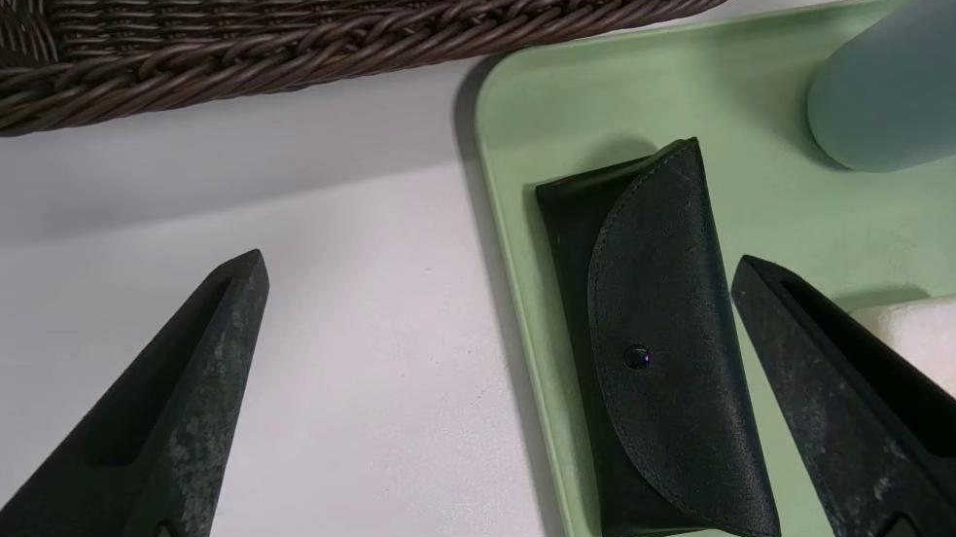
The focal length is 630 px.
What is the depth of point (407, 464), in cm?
27.6
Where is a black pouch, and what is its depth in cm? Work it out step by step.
Location: (626, 211)
Opposite edges: (613, 167), (691, 530)
Apparent span = sqrt((691 - 613)^2 + (530 - 167)^2) = 371 px
True span: about 15.9 cm
Depth = focal length * true span / apparent span = 630 * 15.9 / 371 = 27.0 cm
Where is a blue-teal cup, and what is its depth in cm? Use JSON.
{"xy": [950, 80], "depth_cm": 23.4}
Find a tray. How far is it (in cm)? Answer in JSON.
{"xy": [954, 226], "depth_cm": 32.3}
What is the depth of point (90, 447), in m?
0.076
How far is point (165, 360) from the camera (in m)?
0.091
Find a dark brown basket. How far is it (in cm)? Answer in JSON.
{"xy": [4, 36], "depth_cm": 23.4}
